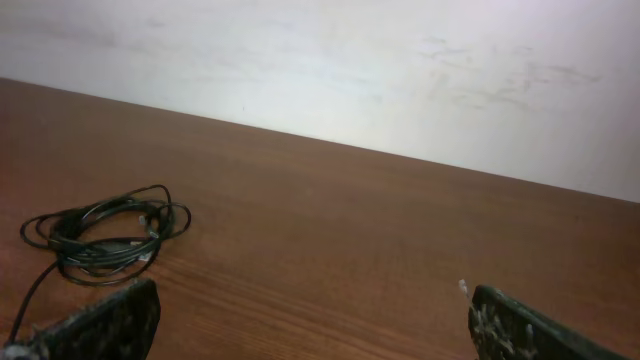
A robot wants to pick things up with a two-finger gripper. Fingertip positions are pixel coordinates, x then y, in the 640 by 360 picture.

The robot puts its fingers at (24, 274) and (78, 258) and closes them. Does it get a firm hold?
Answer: No

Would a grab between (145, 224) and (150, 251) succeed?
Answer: No

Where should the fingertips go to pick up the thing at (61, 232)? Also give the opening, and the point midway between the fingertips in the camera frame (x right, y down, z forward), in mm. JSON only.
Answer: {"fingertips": [[35, 253], [85, 240]], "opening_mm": 41, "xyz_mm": [-262, 69, 329]}

